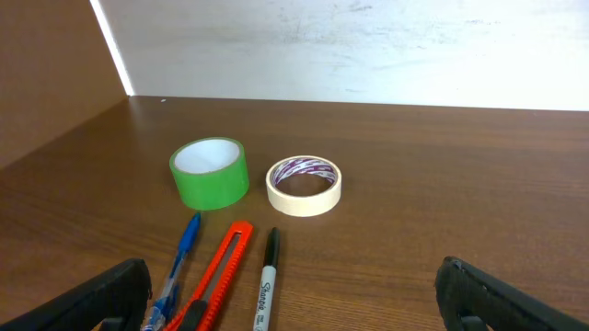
1. If the green tape roll at 207,162 is struck on the side facing toward the pale tape roll at 297,206, which way does it get knocked from the camera's view, left or right? Format: JSON
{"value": "left"}
2. Which way would you flick the pale tape roll at 297,206, right or left from the camera's view, to widen its gap to the green tape roll at 207,162? Format: JSON
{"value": "right"}
